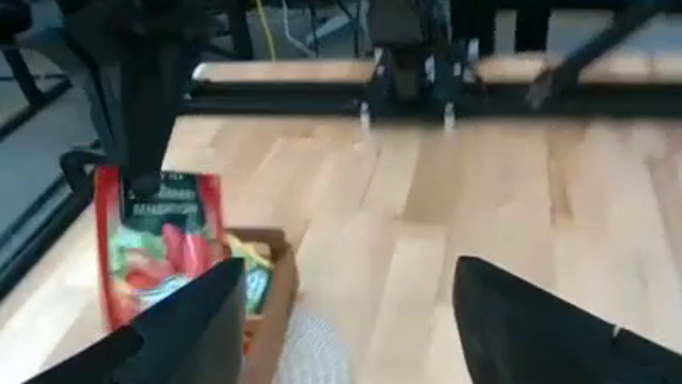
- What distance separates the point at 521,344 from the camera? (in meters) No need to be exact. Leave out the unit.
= 0.08
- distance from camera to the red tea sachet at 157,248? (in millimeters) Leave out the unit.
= 222
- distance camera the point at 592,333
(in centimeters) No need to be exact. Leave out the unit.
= 8
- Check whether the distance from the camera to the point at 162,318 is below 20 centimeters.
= Yes
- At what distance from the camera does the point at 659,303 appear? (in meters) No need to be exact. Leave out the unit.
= 0.45
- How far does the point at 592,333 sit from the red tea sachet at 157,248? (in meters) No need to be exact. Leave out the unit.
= 0.18
